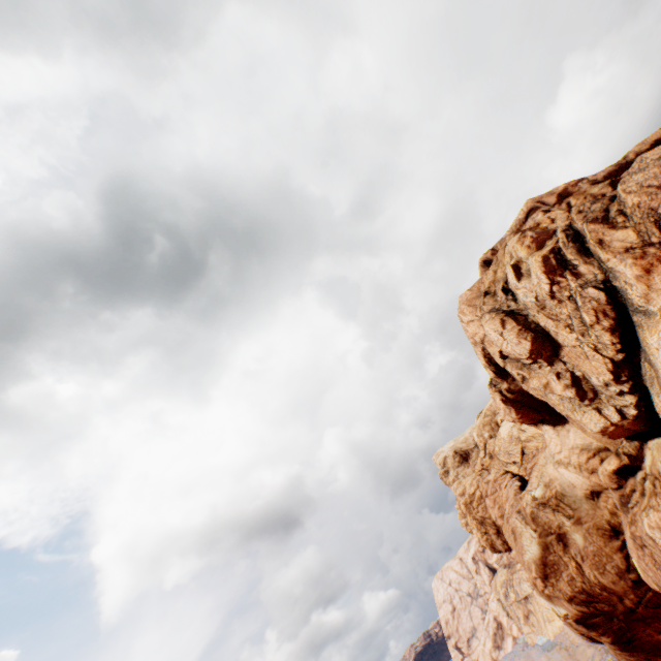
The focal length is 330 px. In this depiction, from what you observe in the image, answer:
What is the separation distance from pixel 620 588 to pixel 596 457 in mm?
8918

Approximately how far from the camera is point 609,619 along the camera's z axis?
2253cm

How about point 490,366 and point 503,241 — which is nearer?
point 490,366

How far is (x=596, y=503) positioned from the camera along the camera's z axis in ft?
71.4

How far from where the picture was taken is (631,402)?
1545 centimetres

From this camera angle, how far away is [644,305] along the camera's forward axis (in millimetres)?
13898

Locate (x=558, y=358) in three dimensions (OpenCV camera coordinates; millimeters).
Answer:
(12016, 1499, 17438)

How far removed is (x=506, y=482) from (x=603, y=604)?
3985 cm

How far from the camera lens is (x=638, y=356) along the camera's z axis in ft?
48.8

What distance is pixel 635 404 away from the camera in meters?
15.4

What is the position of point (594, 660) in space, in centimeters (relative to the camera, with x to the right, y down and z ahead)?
(5090, 6365, 6375)

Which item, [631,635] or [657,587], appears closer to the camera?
[657,587]

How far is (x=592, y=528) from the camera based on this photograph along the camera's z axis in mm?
21781

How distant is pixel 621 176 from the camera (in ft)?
76.5

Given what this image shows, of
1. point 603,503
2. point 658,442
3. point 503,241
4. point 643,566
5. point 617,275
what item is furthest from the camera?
point 503,241

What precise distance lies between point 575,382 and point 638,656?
75.3ft

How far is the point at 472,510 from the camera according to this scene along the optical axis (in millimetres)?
63062

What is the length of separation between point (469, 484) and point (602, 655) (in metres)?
39.3

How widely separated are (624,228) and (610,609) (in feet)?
81.6

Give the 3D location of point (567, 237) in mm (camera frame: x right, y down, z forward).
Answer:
(12898, -5086, 17984)

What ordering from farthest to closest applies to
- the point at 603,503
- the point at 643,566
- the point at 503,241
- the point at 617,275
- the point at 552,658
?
the point at 552,658 → the point at 503,241 → the point at 603,503 → the point at 643,566 → the point at 617,275

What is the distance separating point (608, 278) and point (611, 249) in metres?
1.39

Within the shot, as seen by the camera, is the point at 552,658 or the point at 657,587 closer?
the point at 657,587
